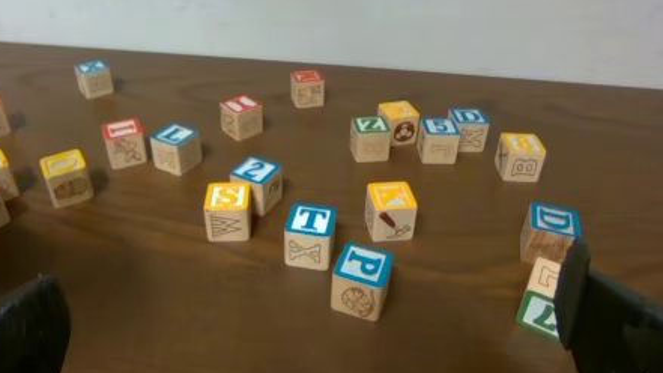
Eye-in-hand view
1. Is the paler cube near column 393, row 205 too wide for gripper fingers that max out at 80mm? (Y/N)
N
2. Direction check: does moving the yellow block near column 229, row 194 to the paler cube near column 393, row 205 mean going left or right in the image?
right
